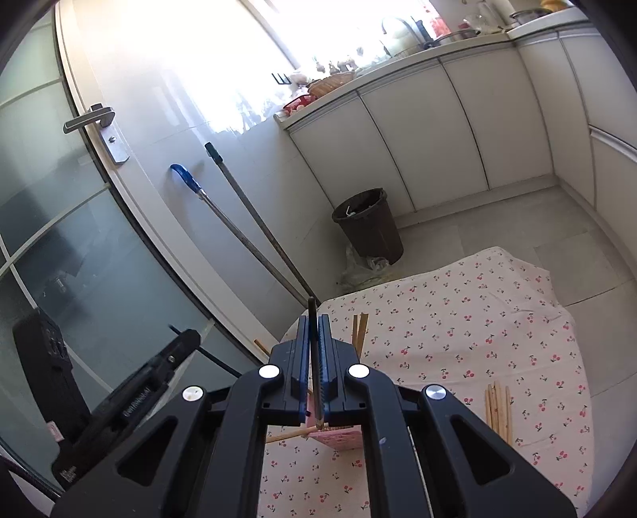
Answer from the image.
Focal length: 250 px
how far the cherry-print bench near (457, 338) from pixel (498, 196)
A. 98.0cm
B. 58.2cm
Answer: A.
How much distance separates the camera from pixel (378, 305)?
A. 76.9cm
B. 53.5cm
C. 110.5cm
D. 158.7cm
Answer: B.
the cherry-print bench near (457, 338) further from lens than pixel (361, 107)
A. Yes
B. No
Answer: B.
